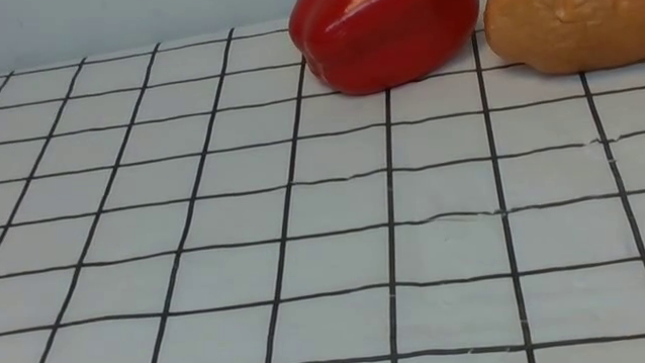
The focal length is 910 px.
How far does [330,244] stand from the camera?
0.397 m

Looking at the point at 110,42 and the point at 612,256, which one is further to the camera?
the point at 110,42

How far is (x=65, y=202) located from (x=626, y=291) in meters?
0.271

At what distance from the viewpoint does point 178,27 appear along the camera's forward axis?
0.586 metres

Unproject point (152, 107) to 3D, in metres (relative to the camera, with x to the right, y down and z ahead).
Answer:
(-0.096, -0.041, 0.519)

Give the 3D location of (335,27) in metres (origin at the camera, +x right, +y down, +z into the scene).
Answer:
(0.006, -0.077, 0.467)

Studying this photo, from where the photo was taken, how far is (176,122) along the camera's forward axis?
50.1 cm

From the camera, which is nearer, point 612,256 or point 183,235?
point 612,256

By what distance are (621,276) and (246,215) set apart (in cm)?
16.9

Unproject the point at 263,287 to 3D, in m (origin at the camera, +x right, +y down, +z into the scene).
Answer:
(-0.025, 0.045, 0.382)

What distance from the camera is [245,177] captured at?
44.9 cm

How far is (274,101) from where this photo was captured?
50.0 cm

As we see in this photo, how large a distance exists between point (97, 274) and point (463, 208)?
16.6 cm

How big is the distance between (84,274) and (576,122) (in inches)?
9.43

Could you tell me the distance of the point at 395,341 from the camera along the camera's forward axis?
0.345 m

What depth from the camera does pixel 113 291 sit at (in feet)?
1.300

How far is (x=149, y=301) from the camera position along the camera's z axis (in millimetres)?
387

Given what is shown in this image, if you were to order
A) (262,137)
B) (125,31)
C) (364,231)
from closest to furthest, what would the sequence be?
(364,231), (262,137), (125,31)

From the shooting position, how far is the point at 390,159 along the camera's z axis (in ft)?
1.442

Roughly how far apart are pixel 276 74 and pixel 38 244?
0.168 meters

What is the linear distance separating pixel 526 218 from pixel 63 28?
337 mm

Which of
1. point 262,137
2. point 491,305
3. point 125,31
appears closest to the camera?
point 491,305

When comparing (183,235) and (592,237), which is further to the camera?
(183,235)
